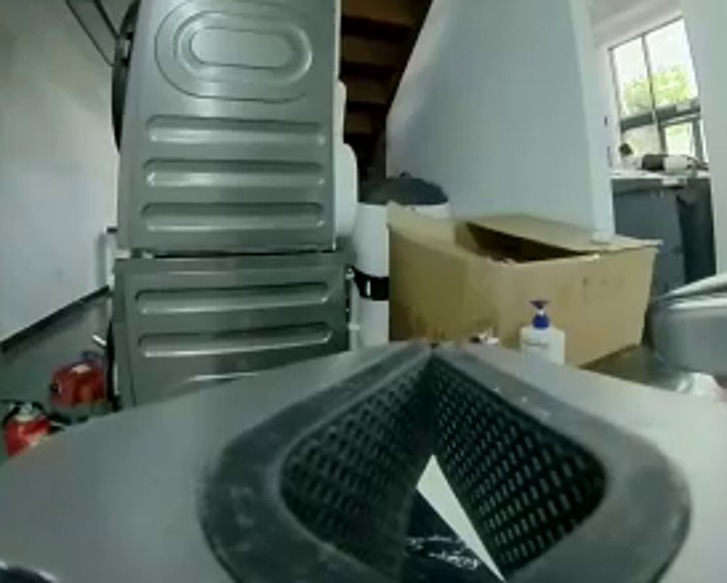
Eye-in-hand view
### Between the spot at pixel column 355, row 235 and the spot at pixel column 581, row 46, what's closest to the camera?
the spot at pixel column 581, row 46

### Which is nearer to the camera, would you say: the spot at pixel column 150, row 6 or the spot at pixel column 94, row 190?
the spot at pixel column 150, row 6

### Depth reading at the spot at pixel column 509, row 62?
about 1300 mm

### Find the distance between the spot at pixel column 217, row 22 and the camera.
about 739 mm

